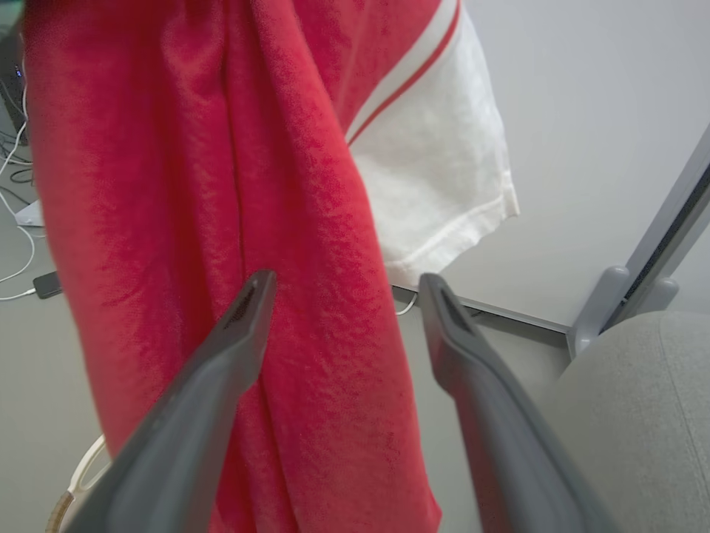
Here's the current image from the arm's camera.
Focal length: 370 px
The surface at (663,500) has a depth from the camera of 10in.
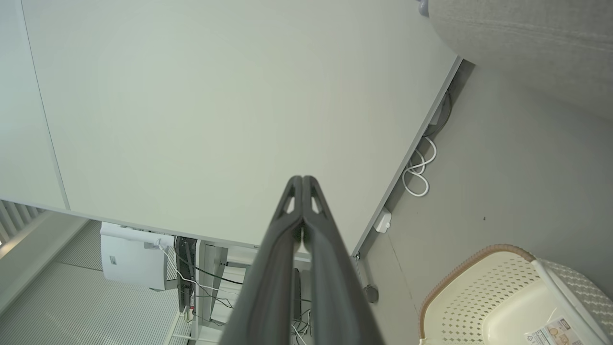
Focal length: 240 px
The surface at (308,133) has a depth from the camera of 29in.
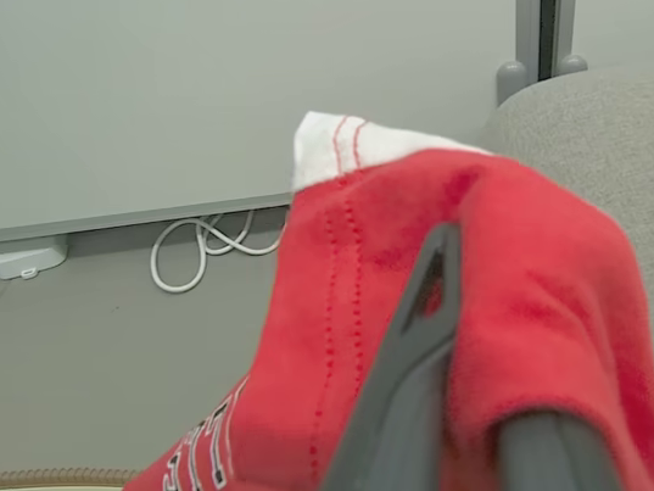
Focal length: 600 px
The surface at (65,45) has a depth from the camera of 29in.
